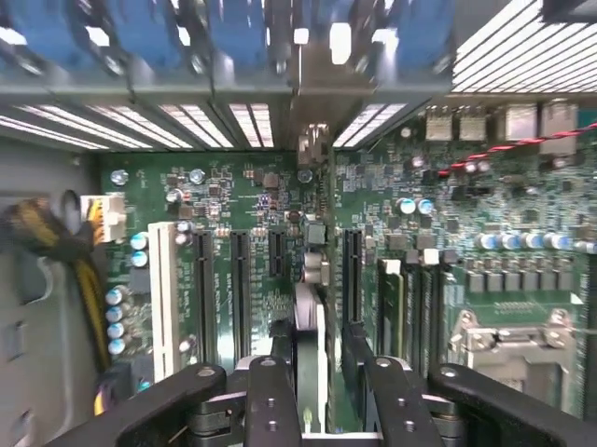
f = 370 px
Tell me which of the spot at (x=111, y=378) and the spot at (x=59, y=14) sits nearer to the lens.

The spot at (x=59, y=14)

How far off is the spot at (x=312, y=107) from whoever took this picture in cm? Round it. Say it as you would aloud.

Eleven centimetres

Which one is closer up, the spot at (x=352, y=46) or the spot at (x=582, y=97)?

The spot at (x=352, y=46)

From the camera, how far is the spot at (x=338, y=33) in cm? Round it. Say it as you would aloud.

Nine centimetres

distance from camera to the spot at (x=205, y=389) in cm? Round it. Say it as you would aloud.

Nine centimetres

